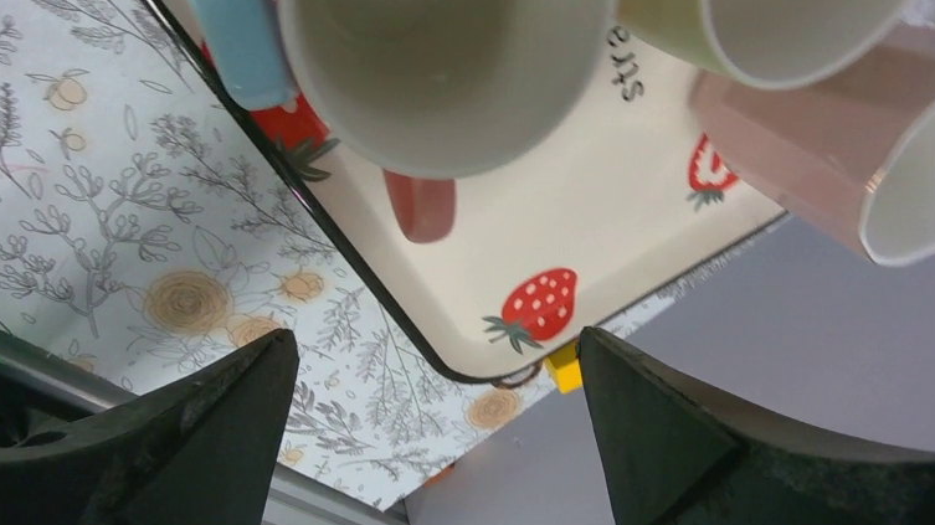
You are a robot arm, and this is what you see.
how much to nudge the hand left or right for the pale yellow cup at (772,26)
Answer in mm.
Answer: 112 right
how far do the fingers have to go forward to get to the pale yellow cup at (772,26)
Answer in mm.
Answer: 95
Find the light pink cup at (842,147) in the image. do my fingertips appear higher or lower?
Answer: lower
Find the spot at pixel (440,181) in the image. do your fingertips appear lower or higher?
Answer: lower
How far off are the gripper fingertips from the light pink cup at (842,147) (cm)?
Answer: 16.3
